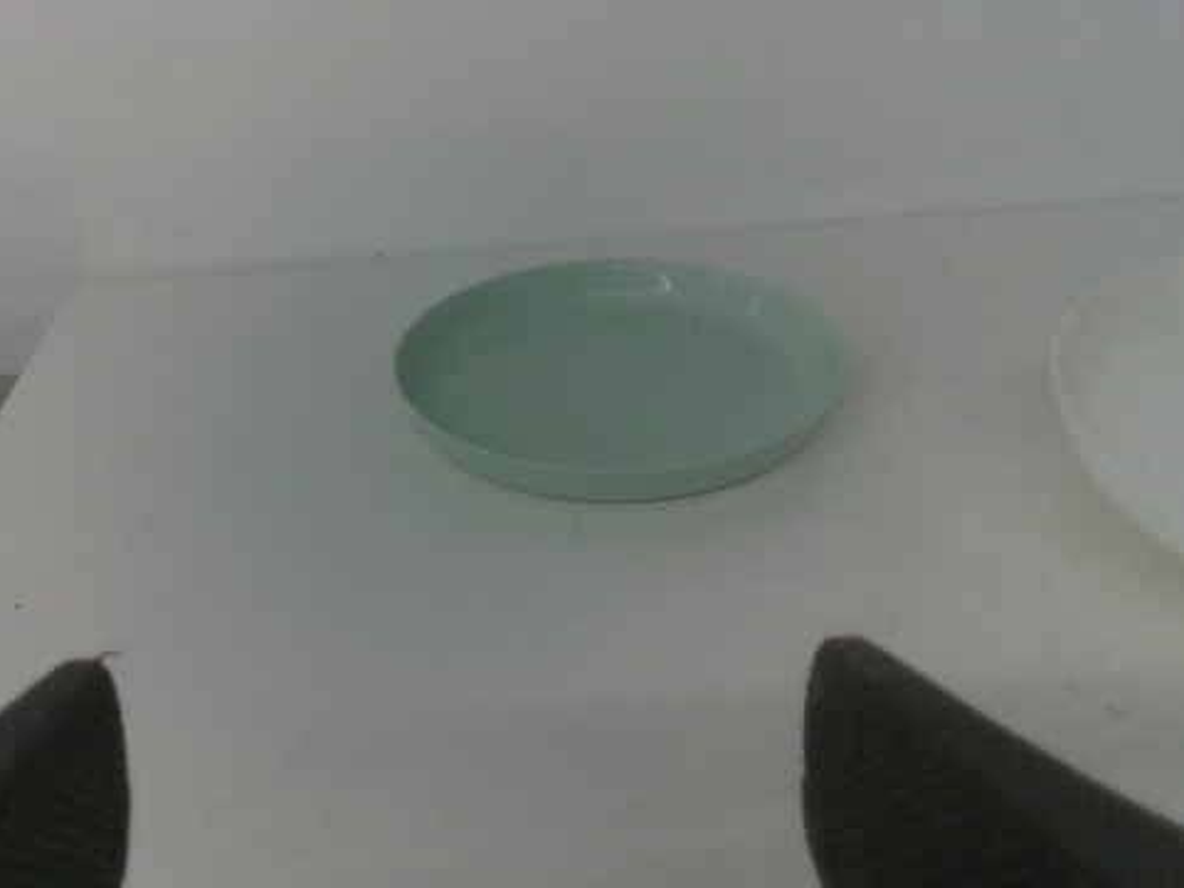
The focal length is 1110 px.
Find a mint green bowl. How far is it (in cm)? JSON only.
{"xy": [612, 381], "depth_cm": 48.0}
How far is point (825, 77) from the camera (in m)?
0.577
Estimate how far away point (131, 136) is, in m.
0.586
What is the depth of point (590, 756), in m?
0.307
